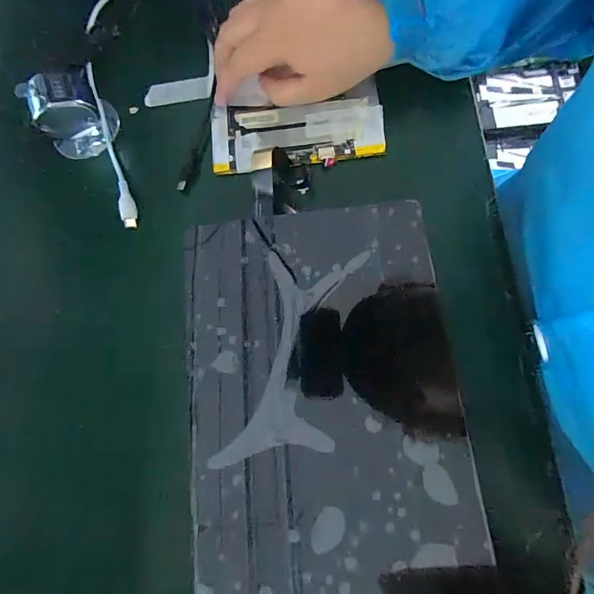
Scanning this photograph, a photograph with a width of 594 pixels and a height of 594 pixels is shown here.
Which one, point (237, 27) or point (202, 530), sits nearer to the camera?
point (202, 530)

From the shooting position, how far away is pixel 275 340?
0.25m

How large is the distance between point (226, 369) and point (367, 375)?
3.19 inches

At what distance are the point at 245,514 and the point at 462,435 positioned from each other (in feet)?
0.40

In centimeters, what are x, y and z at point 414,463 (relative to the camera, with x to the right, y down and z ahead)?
(6.1, 8.5, 23.1)

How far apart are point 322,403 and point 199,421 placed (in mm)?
70

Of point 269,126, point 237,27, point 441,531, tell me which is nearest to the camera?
point 441,531

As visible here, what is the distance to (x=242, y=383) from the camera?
0.804 feet

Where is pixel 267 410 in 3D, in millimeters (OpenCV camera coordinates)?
(-17, 61, 241)

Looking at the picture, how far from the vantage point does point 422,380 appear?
0.25 meters

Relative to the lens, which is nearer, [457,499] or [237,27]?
[457,499]

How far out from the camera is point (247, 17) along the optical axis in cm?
25.4

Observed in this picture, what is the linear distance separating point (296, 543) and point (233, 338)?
0.11 meters

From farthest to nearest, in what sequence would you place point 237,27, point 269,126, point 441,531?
point 269,126 → point 237,27 → point 441,531

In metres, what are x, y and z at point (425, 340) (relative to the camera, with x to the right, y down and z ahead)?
(0.076, 0.024, 0.254)

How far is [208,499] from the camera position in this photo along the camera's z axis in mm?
236

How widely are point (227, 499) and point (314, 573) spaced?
55 millimetres

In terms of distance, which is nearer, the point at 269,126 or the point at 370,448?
the point at 370,448

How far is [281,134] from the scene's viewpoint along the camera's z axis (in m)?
0.30

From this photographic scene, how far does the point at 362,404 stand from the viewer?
0.24m

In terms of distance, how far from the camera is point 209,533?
0.23 meters

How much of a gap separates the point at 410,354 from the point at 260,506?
11.6cm

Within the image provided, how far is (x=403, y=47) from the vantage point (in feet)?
0.84
